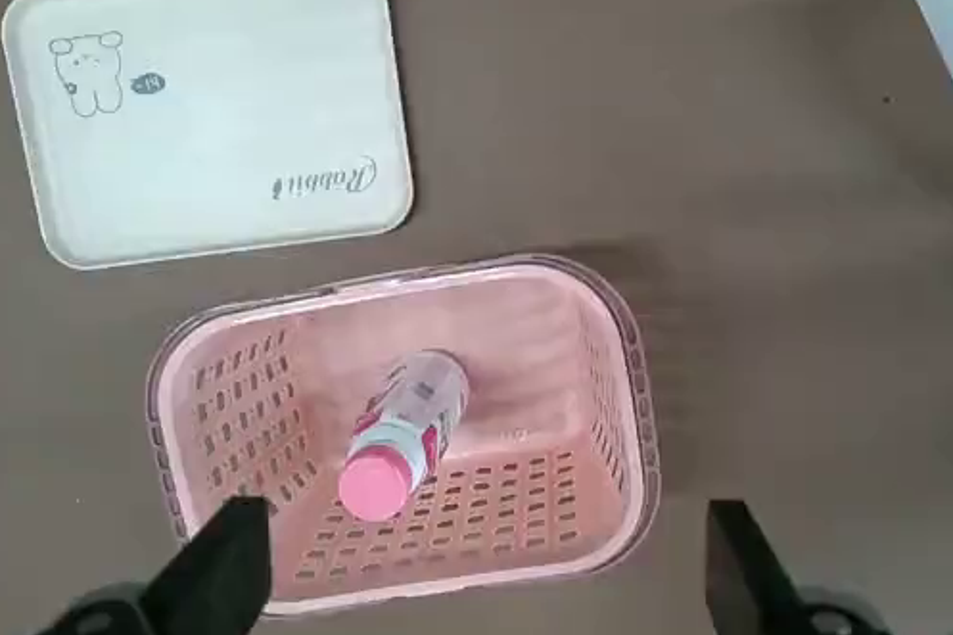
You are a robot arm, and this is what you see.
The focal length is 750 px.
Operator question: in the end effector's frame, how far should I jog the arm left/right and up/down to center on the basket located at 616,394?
Right 5.3cm, down 5.9cm.

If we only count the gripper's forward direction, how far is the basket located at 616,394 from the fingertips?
28.2cm.

